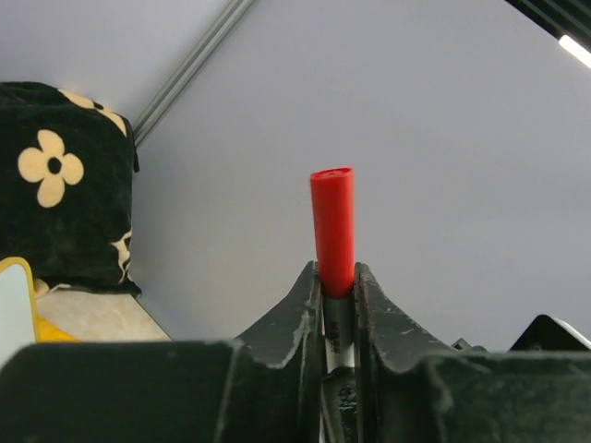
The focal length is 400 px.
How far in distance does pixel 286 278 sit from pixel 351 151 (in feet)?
0.96

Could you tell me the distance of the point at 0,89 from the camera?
601 mm

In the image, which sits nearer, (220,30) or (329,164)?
(329,164)

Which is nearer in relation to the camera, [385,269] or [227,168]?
[385,269]

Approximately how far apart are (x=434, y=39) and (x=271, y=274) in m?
0.57

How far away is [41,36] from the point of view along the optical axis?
2.163ft

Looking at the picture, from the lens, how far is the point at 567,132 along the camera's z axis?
2.204 ft

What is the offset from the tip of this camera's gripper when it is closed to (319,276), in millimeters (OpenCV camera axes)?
(-9, -2, -23)

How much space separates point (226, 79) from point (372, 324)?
875 millimetres

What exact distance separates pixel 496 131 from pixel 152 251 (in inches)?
30.39

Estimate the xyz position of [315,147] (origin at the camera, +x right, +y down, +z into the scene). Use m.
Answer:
(0.043, -0.153, 0.821)

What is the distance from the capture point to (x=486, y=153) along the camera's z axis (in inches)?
28.23

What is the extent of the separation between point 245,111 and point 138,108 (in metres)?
0.23

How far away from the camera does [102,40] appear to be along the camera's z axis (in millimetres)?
736

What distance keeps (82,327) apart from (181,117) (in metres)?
0.47

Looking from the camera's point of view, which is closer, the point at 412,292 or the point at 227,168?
the point at 412,292

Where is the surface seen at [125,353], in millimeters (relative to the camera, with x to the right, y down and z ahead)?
(-14, 11, 35)

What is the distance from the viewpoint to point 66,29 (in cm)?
67.9

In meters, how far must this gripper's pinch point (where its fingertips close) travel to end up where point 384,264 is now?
0.66

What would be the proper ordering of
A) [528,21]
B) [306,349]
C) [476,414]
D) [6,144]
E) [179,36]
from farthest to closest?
[179,36], [528,21], [6,144], [306,349], [476,414]

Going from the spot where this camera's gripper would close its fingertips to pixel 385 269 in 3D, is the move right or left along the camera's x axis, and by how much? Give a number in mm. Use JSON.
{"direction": "right", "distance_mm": 163}

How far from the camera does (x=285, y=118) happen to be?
84.1cm

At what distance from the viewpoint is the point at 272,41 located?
0.85 meters

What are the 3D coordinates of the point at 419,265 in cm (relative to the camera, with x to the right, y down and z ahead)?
(24.3, 8.6, 75.8)

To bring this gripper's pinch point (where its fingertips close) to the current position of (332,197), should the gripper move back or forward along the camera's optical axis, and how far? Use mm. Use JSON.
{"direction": "back", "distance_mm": 36}

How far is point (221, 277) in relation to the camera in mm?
891

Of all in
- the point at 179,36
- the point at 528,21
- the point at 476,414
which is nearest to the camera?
the point at 476,414
